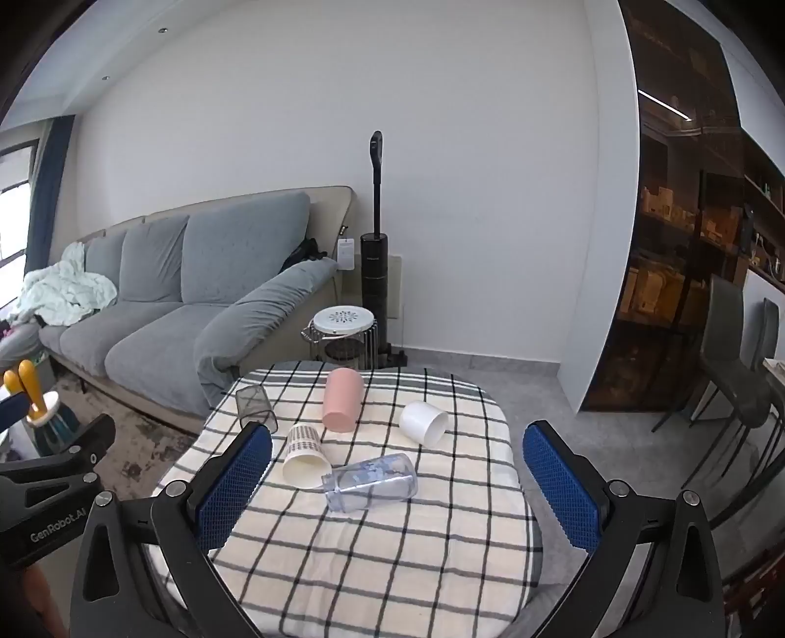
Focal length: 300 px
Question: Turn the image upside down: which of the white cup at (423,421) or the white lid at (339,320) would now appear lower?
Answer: the white lid

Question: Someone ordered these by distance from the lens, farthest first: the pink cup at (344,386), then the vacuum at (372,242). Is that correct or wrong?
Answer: wrong

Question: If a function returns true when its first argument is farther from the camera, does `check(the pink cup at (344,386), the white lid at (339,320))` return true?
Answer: no

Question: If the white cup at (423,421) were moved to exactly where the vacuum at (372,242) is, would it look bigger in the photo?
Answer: no

